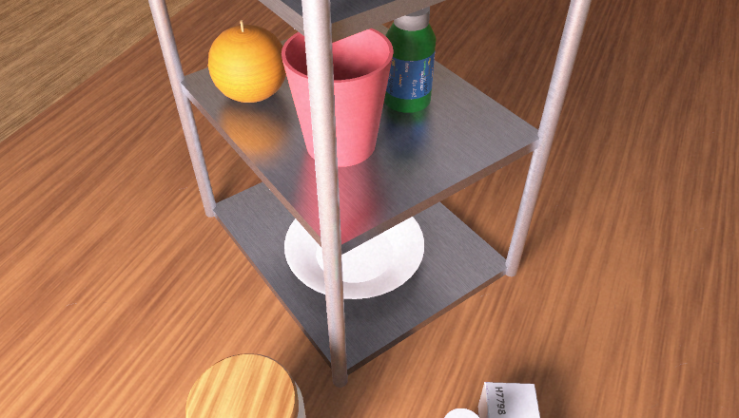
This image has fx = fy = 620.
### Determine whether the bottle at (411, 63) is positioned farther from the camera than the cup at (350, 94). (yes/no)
Yes.

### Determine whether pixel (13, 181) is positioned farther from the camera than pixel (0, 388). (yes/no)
Yes.

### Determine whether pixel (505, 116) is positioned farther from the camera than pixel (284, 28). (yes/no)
No.

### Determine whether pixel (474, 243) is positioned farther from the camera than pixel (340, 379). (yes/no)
Yes.

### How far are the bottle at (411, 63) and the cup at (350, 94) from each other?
10.2 centimetres.

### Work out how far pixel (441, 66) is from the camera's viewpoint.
62.6 centimetres.

